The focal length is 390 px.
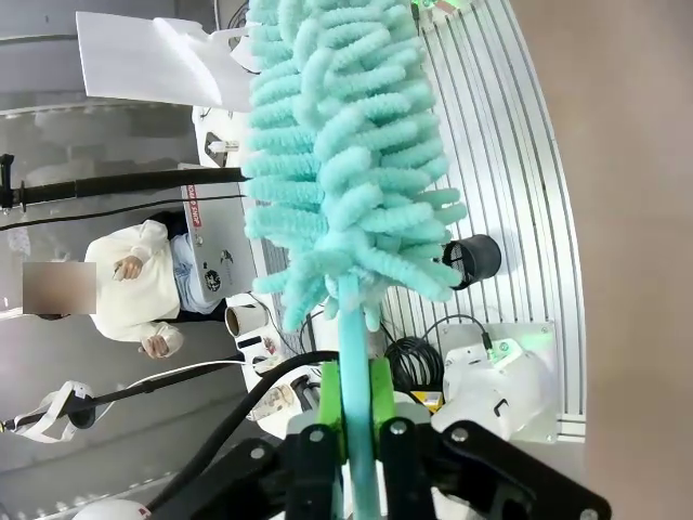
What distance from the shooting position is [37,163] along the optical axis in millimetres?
1927

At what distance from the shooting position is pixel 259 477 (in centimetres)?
9.0

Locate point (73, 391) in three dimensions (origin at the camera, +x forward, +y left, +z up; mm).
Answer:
(847, 750, -341)

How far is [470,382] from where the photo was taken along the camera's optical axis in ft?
1.953

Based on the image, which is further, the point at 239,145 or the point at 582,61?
the point at 239,145

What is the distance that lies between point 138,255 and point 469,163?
133.6cm

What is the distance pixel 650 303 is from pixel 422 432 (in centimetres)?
42.1

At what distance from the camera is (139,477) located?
6.317 feet

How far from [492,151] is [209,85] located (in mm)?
534

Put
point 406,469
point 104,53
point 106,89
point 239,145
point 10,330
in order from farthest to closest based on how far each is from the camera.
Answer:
1. point 10,330
2. point 239,145
3. point 104,53
4. point 106,89
5. point 406,469

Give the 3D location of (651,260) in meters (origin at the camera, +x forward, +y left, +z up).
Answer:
(0.352, -0.350, 0.007)

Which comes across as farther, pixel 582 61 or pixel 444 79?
pixel 444 79

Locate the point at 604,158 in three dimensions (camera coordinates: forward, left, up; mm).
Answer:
(375, -302, 127)

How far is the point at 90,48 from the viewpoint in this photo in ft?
1.830

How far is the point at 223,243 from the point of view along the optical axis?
0.954 meters

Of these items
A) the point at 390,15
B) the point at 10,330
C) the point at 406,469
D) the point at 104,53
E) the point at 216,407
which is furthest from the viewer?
the point at 216,407

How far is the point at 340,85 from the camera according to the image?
0.115 meters

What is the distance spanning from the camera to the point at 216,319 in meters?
1.851

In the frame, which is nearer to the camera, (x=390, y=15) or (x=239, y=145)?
(x=390, y=15)

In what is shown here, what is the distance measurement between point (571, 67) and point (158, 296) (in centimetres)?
164.1

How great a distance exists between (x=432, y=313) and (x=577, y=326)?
0.986ft

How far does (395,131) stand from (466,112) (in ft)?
2.018

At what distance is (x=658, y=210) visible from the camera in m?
0.336
